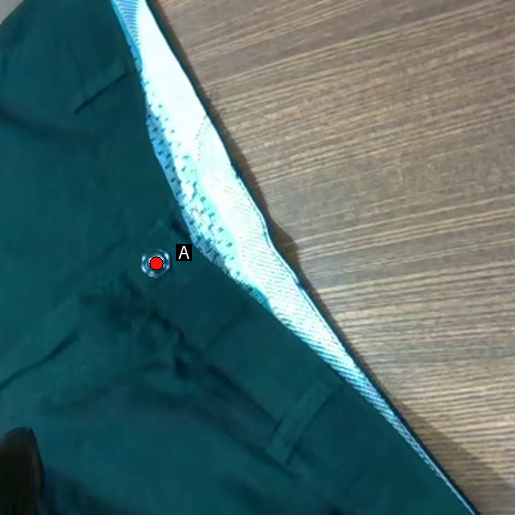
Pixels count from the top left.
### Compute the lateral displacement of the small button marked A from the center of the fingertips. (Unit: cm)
left by 7.7

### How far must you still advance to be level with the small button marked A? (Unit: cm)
18.5

